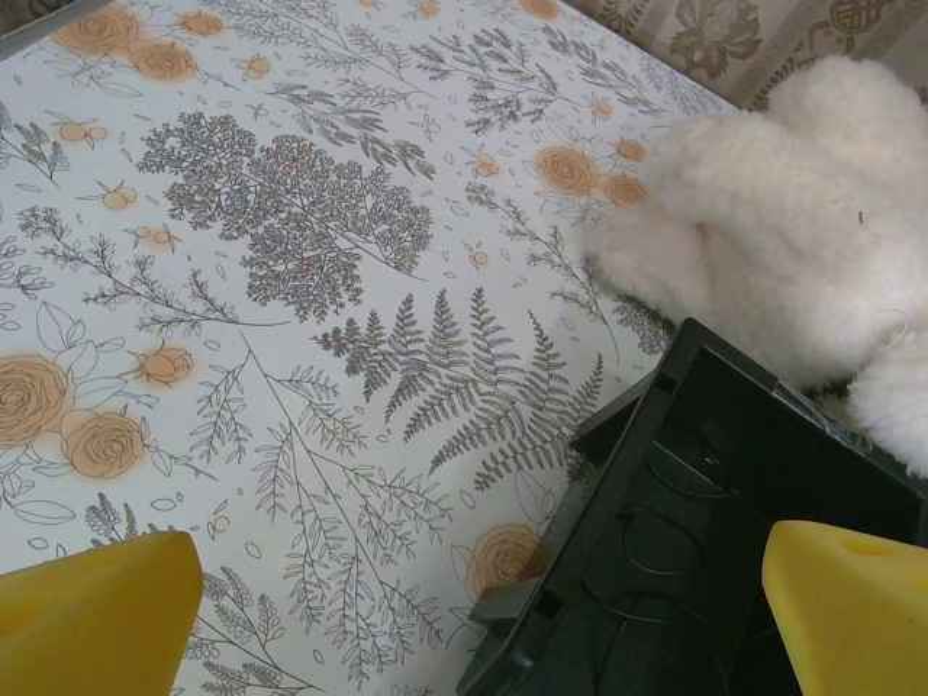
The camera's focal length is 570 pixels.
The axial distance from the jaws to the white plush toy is 15.7cm.
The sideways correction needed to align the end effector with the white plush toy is 12.3cm right.
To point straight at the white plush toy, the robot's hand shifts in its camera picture up.
